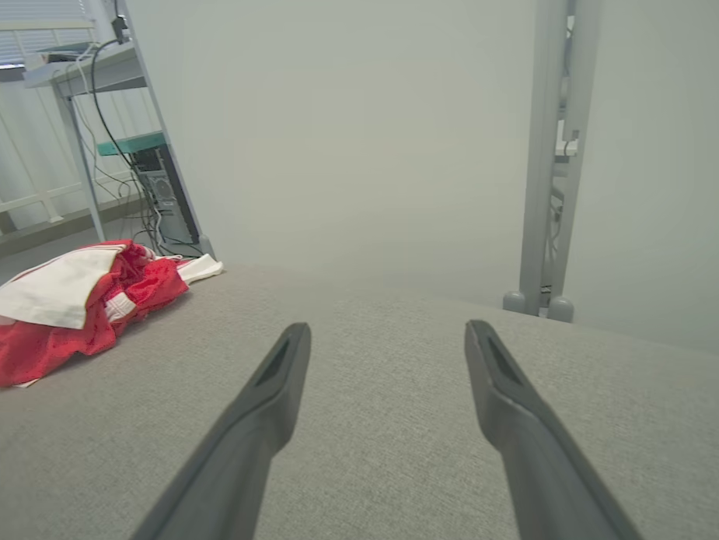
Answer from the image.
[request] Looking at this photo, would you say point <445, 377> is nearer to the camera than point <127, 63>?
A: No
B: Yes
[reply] B
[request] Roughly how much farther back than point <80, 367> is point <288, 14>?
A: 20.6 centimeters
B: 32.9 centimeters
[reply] B
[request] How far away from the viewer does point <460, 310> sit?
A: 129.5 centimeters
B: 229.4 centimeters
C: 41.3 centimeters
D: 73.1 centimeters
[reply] C
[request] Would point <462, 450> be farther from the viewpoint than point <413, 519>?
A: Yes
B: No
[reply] A
